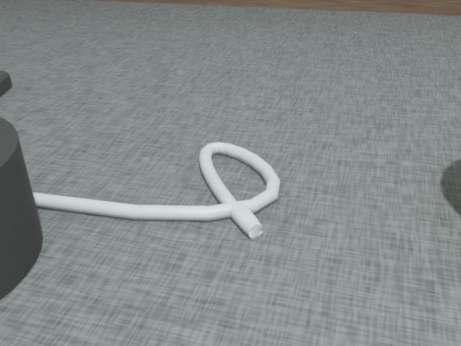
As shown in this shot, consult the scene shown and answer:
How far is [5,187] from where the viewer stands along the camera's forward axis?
0.186 m

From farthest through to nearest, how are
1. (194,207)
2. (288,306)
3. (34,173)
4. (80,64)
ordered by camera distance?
(80,64), (34,173), (194,207), (288,306)

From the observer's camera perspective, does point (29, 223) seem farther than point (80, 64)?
No

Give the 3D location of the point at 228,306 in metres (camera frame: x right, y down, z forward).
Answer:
(-0.001, 0.049, 0.188)

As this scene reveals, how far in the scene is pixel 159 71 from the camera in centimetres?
41.6

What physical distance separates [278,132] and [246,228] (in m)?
0.106

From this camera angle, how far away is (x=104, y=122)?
0.331m

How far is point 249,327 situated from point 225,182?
0.322ft

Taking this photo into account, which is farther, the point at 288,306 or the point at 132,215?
the point at 132,215

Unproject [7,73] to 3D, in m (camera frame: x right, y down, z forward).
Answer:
(-0.167, -0.074, 0.385)

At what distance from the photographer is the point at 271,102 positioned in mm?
355

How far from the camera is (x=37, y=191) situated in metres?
0.260

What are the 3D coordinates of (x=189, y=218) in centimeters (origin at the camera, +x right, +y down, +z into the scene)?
(-1.9, 2.1, 23.2)

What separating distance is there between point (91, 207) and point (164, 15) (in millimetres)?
400

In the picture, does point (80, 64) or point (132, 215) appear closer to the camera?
point (132, 215)

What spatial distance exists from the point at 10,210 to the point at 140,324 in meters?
0.064

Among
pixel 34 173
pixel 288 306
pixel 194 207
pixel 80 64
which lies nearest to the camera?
pixel 288 306

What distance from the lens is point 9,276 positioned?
0.638 feet

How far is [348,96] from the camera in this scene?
0.361 meters

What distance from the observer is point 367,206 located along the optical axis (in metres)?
0.242

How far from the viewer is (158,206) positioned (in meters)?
0.234

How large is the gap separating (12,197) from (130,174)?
87mm

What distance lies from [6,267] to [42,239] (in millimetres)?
33
